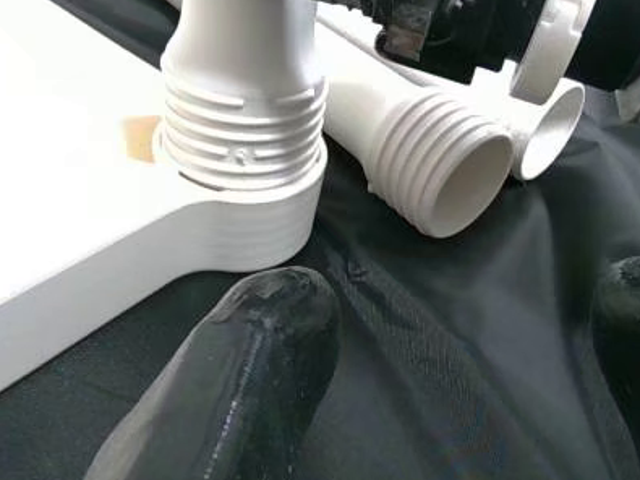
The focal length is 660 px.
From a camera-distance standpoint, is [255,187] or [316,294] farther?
[255,187]

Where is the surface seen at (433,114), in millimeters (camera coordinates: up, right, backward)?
(48, 43, -252)

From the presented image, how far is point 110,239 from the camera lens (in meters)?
0.20

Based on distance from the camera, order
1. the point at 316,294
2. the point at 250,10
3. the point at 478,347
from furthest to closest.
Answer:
the point at 478,347
the point at 250,10
the point at 316,294

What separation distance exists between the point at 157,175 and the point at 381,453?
0.362ft

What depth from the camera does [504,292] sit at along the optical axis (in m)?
0.25

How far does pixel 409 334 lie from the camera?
0.23 m

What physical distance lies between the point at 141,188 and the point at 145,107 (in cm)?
4.6

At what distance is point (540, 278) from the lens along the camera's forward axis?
0.851 ft

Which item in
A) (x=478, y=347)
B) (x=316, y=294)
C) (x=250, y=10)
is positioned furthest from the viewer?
(x=478, y=347)

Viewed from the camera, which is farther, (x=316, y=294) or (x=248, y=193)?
(x=248, y=193)

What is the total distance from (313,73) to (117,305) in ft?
0.30

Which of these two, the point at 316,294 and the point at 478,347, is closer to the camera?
the point at 316,294

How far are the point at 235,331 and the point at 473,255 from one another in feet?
0.66

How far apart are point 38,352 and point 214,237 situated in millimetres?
60

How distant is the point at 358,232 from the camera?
0.27m

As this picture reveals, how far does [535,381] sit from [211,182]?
126mm

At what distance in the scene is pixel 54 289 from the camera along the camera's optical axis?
0.623 ft

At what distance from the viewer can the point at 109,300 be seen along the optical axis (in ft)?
0.68

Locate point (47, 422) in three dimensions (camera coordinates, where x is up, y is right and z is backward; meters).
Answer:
(-0.049, -0.072, -0.189)

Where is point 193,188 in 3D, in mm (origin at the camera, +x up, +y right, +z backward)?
(16, -38, -213)

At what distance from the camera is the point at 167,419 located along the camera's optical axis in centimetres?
6.4

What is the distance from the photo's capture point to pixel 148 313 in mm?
218
